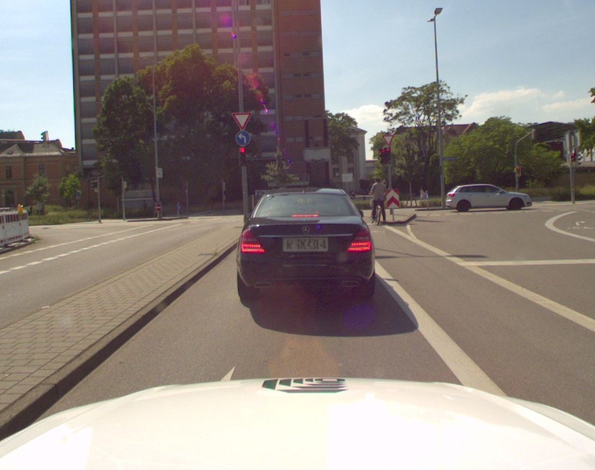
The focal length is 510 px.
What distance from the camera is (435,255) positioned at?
435 inches

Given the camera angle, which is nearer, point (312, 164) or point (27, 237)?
point (27, 237)

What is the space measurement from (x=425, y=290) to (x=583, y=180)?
6429 centimetres

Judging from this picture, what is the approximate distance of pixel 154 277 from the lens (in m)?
8.27

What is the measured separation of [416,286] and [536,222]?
12999 mm

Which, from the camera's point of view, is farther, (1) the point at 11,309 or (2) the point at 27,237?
(2) the point at 27,237

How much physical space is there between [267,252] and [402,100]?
2864 inches

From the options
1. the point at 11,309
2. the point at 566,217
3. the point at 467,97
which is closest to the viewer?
the point at 11,309

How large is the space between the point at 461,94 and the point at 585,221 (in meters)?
60.4

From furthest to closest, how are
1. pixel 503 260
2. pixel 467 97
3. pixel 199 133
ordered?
pixel 467 97, pixel 199 133, pixel 503 260

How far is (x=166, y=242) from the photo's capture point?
1563cm

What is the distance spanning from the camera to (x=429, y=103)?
75.8 meters

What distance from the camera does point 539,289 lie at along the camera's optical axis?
24.1 ft

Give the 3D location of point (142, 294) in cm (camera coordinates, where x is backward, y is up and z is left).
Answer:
(-690, -77, 209)

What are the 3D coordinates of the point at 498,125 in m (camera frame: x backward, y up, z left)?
(-50.39, 10.93, -20.18)

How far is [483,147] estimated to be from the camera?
1901 inches

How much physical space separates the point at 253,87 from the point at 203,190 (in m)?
15.9

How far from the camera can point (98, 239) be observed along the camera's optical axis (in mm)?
18359

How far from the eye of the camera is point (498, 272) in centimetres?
883

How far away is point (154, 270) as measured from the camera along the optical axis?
29.5ft

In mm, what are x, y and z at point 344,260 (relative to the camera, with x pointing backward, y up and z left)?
(-6121, -289, -546)

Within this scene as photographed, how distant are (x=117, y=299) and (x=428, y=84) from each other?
248 feet

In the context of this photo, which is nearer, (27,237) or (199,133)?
(27,237)
